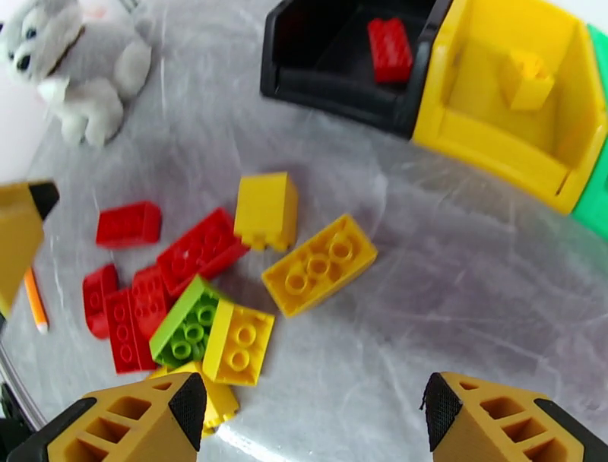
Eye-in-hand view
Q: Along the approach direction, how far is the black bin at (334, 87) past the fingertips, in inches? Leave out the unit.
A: 6.5
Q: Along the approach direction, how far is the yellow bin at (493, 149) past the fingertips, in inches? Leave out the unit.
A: 4.4
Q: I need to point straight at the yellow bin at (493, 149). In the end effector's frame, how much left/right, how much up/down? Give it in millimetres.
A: right: 107, up: 54
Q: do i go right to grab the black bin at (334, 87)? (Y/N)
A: Y
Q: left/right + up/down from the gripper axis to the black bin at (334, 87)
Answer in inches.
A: right: 0.5, up: 3.1
